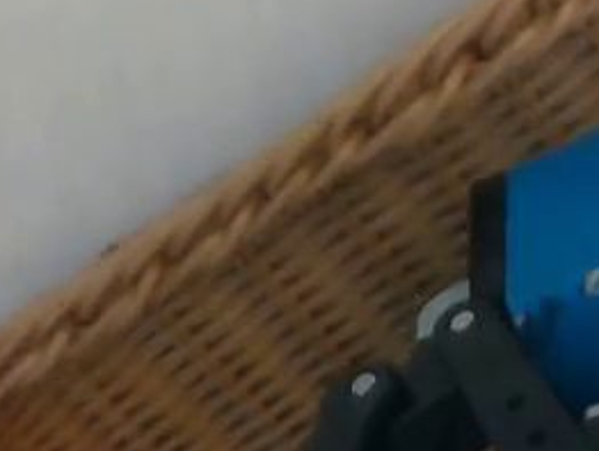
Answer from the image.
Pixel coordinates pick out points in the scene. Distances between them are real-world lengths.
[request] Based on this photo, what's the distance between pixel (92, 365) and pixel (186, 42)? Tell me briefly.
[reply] Around 0.083m.
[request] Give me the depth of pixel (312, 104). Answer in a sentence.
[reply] It's about 0.331m away.
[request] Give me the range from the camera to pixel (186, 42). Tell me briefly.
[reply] Looks like 0.325m.
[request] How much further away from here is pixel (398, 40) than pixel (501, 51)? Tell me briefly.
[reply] 0.070m.
